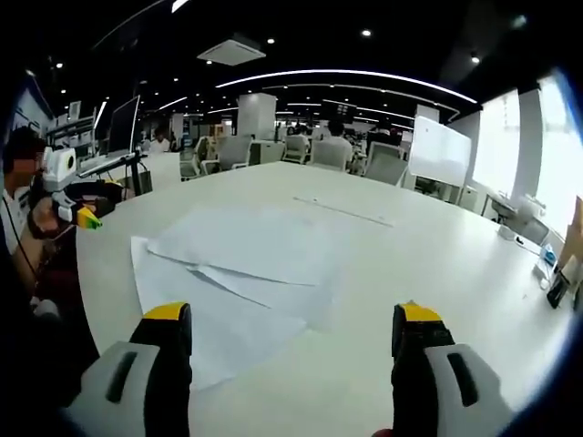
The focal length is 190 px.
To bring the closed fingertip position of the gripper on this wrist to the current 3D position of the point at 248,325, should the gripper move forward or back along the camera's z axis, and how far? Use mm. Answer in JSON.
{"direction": "forward", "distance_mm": 55}

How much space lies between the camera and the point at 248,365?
0.139 m

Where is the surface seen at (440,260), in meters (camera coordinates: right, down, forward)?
(0.317, 0.085, 0.313)

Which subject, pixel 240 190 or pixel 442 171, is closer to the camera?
pixel 240 190

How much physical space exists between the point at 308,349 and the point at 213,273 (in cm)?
16.1

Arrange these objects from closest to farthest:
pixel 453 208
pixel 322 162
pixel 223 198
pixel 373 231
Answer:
pixel 373 231 < pixel 223 198 < pixel 453 208 < pixel 322 162

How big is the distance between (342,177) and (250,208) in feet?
2.011

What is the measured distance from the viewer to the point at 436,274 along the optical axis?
0.274 metres

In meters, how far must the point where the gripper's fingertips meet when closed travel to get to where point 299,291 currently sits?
0.116

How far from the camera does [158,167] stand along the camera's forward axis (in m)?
1.653

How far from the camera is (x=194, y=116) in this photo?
4.385 m

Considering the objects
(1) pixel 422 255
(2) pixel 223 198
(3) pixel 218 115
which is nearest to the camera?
(1) pixel 422 255

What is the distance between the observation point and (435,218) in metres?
0.538

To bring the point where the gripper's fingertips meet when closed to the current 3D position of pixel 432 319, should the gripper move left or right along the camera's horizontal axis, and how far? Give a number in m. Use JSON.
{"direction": "right", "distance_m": 0.066}

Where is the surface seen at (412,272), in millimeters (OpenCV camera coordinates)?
(211, 91, 281)

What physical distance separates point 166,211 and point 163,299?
12.03 inches

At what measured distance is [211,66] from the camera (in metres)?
3.083

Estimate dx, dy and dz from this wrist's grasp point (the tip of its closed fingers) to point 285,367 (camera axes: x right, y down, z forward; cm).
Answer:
(-1.7, 8.2, 1.4)

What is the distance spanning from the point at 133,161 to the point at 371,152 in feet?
7.433

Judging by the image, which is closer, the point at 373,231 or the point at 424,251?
the point at 424,251

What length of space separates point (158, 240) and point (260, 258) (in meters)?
0.201

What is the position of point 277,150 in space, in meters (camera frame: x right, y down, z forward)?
(-0.288, -1.398, 3.610)

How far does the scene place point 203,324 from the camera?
17.2 cm

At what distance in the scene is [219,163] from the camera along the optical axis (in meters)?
2.539

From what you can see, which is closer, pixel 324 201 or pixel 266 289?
pixel 266 289

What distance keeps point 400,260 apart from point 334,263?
0.135m

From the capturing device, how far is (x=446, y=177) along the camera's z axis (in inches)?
61.20
